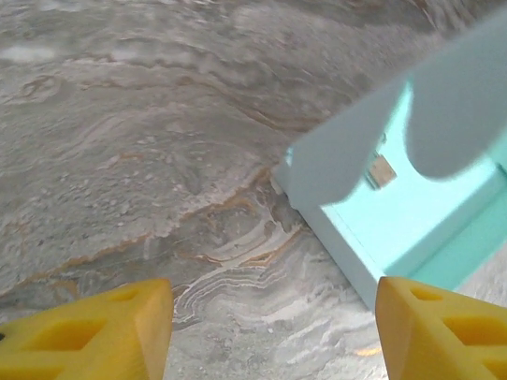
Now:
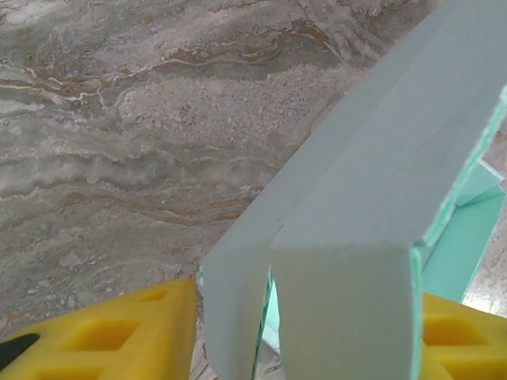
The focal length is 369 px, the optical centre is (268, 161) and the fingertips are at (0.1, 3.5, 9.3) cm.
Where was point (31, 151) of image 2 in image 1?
[158, 35]
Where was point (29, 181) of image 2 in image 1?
[153, 58]
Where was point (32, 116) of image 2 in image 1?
[164, 8]
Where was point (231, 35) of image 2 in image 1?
out of view
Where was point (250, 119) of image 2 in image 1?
[343, 58]
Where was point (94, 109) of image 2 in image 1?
[215, 15]
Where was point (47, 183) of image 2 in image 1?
[166, 63]
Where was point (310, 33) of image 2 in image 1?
out of view
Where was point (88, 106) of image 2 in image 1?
[210, 11]
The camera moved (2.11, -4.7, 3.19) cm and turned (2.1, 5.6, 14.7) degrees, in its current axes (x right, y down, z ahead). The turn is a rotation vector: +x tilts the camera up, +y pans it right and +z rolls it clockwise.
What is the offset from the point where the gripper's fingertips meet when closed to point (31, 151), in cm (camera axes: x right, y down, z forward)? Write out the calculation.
Match in image 1: (158, 35)
Lens distortion: small
Corrected for the turn = (158, 35) rotated by (-2.1, -5.6, -14.7) degrees = (91, 83)
Parallax in y = 83 - 151 = -68 px
Pixels from centre = 83 - 161 = -78 px
Depth = (focal length * move down - pixels from centre * move ahead) / parallax = (369 * (-4.7) - (-78) * 3.19) / (-68) = (-1734.3 - (-248.82)) / (-68) = -1485.48 / (-68) = 21.8 cm
Right of the camera ~ -14.2 cm
Down from the camera ~ -0.6 cm
Offset = (right, down, depth) - fingertips = (-14.2, -0.6, 21.8) - (0.1, 3.5, 9.3) = (-14.3, -4.1, 12.5) cm
Would closing now pinch that exact spot? no
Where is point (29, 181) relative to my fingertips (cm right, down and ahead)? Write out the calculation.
Match in image 1: (153, 58)
Lens distortion: small
Corrected for the turn = (153, 58) rotated by (-2.1, -5.6, -14.7) degrees = (92, 107)
Parallax in y = 107 - 181 = -74 px
Pixels from centre = 107 - 161 = -54 px
Depth = (focal length * move down - pixels from centre * move ahead) / parallax = (369 * (-4.7) - (-54) * 3.19) / (-74) = (-1734.3 - (-172.26)) / (-74) = -1562.04 / (-74) = 21.1 cm
Right of the camera ~ -13.9 cm
Down from the camera ~ 1.1 cm
Offset = (right, down, depth) - fingertips = (-13.9, 1.1, 21.1) - (0.1, 3.5, 9.3) = (-14.0, -2.4, 11.8) cm
Would closing now pinch that exact spot? no
